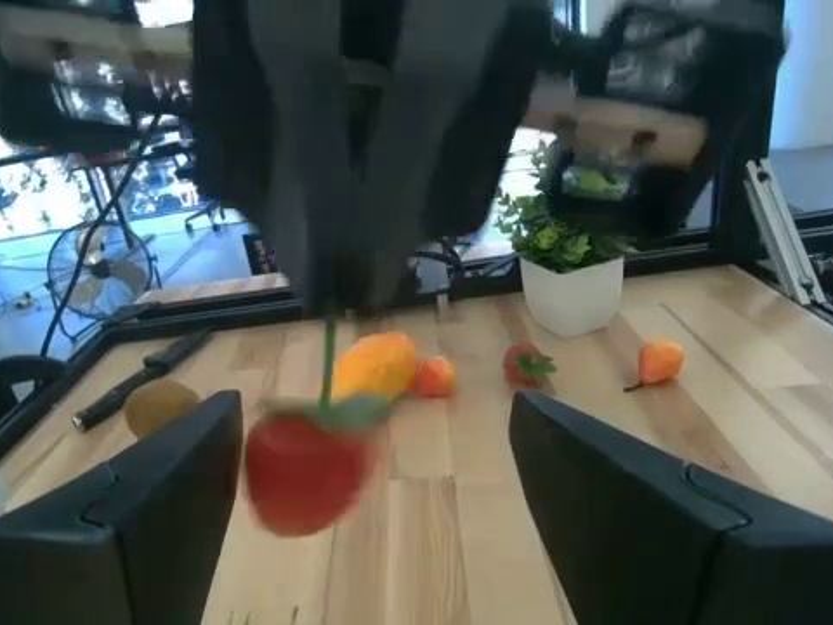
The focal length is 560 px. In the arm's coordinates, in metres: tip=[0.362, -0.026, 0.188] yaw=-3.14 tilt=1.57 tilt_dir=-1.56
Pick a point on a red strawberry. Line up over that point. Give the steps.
Red strawberry: pixel (304, 473)
Going straight down, the gripper lands at: (387, 416)
Offset right in the picture ~ -0.016 m
Offset up in the picture ~ -0.011 m
Picture right, in the arm's axes = (cos(yaw), sin(yaw)) = (cos(-3.14), sin(-3.14)) = (-1.000, -0.002)
Picture up, in the arm's axes = (-sin(yaw), cos(yaw)) = (0.002, -1.000)
Move = offset right * picture right + offset up * picture up = -0.016 * (-1.000, -0.002) + (-0.011) * (0.002, -1.000) = (0.016, 0.011) m
New position = tip + move = (0.362, -0.026) + (0.016, 0.011) = (0.378, -0.015) m
Length of the move = sqrt(0.016**2 + 0.011**2) = 0.019 m
Lined up before the move (within 0.02 m)? 0.019 < 0.02, so yes
